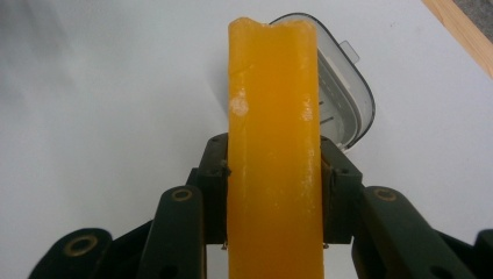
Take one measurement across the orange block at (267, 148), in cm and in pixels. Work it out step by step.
Actual size: about 2.9 cm
Endpoints: (229, 149), (320, 147)
Size in the image = sqrt((320 - 229)^2 + (149 - 147)^2) = 91 px
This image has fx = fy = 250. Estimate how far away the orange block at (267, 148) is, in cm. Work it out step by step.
Depth = focal length * actual size / size in the image = 250 * 2.9 / 91 = 8.0 cm
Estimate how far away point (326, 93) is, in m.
0.217
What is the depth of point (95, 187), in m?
0.222
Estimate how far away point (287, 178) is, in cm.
7.8
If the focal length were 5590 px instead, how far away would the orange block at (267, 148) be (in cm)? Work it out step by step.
Depth = focal length * actual size / size in the image = 5590 * 2.9 / 91 = 178.1 cm
